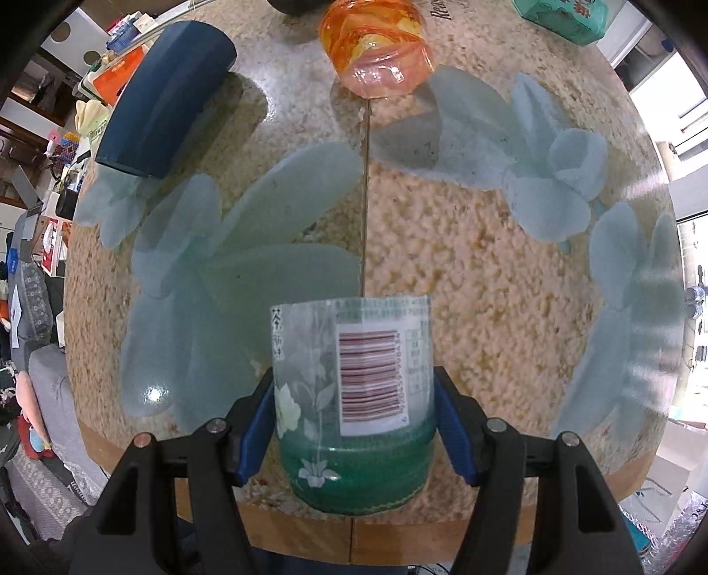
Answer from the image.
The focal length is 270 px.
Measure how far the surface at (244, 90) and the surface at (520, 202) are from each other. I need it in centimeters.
21.2cm
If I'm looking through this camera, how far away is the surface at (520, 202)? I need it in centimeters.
13.4cm
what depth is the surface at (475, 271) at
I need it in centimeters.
13.5cm
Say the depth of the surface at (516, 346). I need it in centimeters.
13.3cm
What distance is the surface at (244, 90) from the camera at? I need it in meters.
0.149m
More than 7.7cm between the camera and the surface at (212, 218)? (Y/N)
Y
